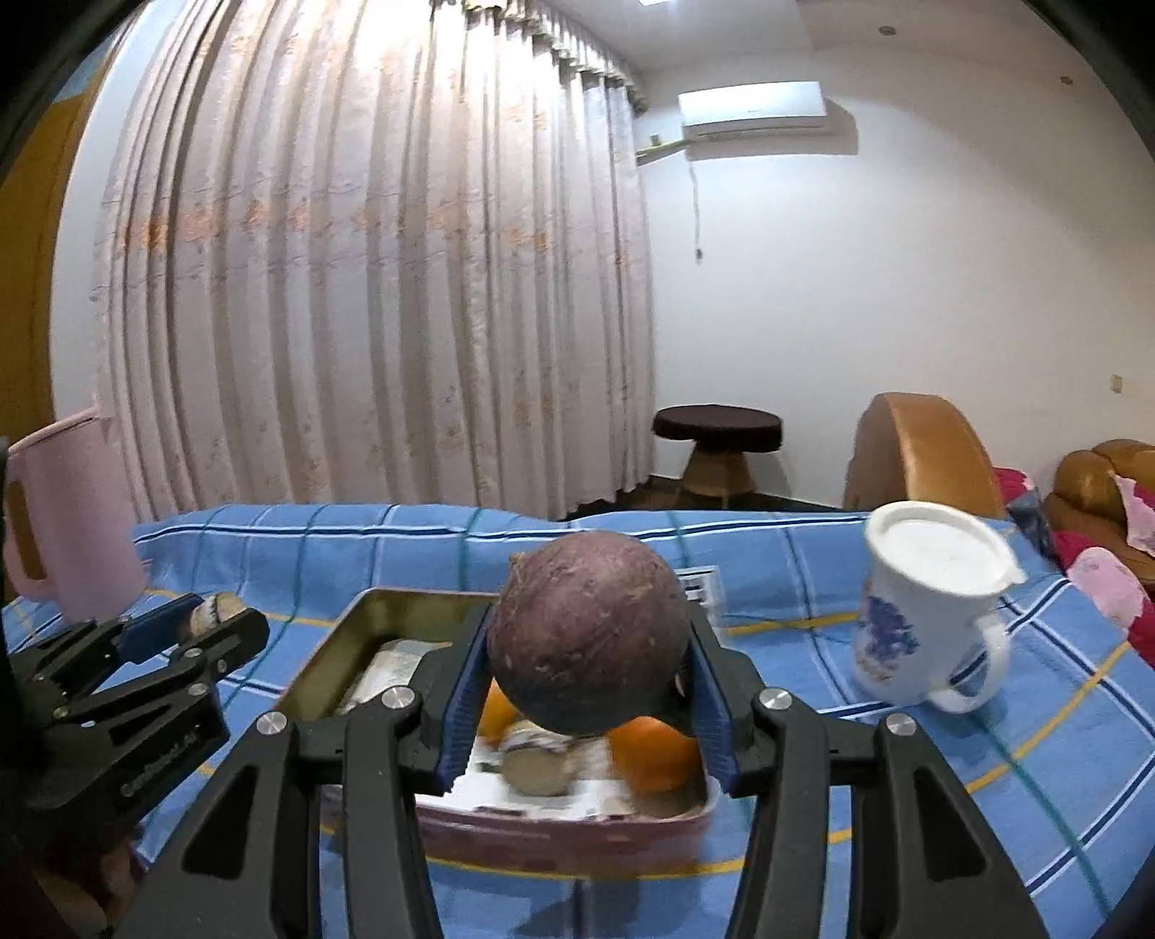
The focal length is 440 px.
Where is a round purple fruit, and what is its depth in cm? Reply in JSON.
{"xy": [589, 643], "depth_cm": 8.0}
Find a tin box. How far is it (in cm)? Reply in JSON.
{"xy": [340, 651], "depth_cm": 22.4}
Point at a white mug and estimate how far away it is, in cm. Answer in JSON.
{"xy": [921, 600], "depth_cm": 16.4}
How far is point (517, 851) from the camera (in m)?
0.128
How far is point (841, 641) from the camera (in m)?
0.253
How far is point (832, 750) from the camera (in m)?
0.062
